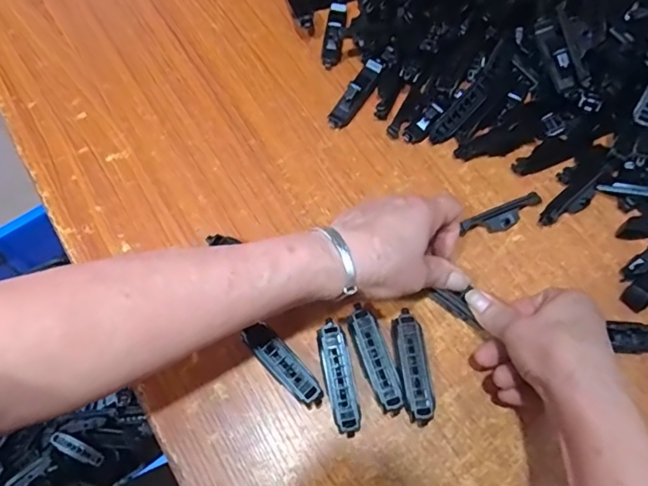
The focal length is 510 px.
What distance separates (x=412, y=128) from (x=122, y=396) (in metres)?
0.54

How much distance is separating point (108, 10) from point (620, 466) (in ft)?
1.89

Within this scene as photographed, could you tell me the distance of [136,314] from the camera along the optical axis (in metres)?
0.27

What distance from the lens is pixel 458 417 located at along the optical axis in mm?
378

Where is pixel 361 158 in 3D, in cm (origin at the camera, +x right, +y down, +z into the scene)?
(3.4, -7.8, 46.7)

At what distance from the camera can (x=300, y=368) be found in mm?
373

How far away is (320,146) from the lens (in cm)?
46.9

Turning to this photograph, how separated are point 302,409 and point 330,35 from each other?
1.177ft

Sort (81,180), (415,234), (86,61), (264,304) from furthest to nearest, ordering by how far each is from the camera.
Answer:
(86,61) → (81,180) → (415,234) → (264,304)

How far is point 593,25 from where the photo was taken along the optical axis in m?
0.43

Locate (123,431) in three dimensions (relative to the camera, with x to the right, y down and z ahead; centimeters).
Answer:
(-27.6, 25.9, 69.8)

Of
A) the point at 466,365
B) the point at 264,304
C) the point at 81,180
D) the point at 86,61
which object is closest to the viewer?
the point at 264,304

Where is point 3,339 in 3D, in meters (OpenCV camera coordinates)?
(-0.150, 0.045, 0.237)

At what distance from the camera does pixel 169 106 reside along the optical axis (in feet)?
1.57

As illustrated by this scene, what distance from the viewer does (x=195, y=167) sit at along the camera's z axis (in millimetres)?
456

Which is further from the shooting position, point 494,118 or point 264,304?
point 494,118

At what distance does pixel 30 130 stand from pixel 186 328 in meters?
0.31

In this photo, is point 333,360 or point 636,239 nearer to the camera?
point 333,360

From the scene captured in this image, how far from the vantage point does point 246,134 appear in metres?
0.47

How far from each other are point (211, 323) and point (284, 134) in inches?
9.52

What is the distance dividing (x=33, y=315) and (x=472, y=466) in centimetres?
30.3

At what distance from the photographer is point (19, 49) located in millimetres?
503

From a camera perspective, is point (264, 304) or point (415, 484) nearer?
point (264, 304)
